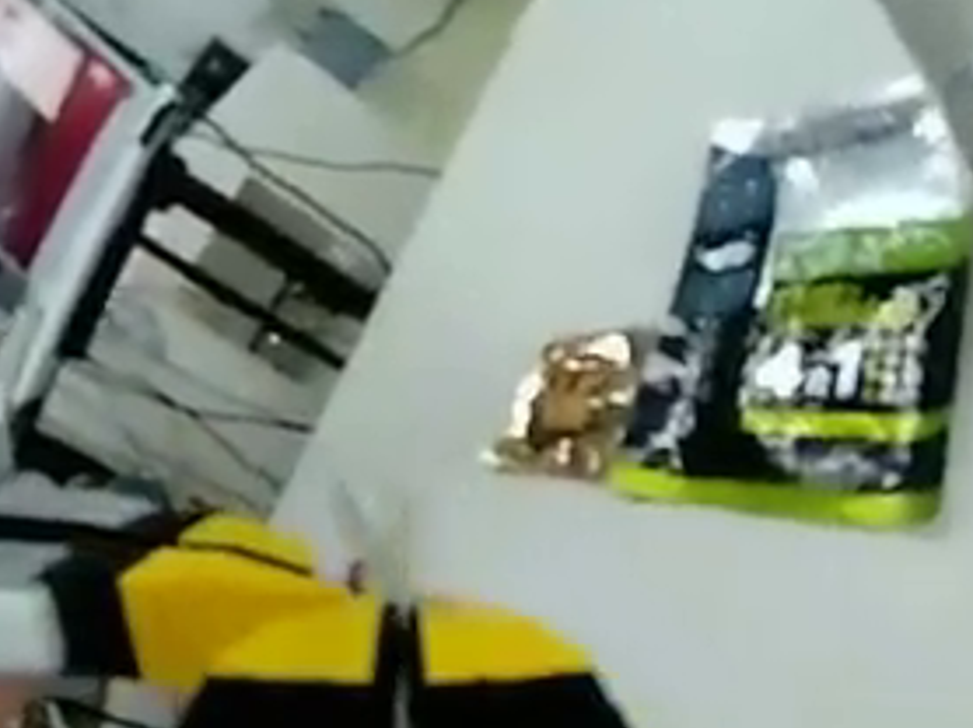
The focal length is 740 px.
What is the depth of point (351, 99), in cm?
226.7
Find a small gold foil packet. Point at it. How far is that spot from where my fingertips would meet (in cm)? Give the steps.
Where the fingertips would meet: pixel (467, 574), depth ≈ 12.8 cm
Small gold foil packet: pixel (568, 411), depth ≈ 27.6 cm
Ahead = object depth - fingertip depth = 27.6 - 12.8 = 14.8 cm
Right of the fingertips ≈ 5.2 cm
Down from the fingertips ≈ -0.3 cm
Straight-line distance = sqrt(ahead^2 + right^2 + down^2) = sqrt(14.8^2 + 5.2^2 + (-0.3)^2) = 15.7 cm
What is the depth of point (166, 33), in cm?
405.8
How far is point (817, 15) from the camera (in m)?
0.275
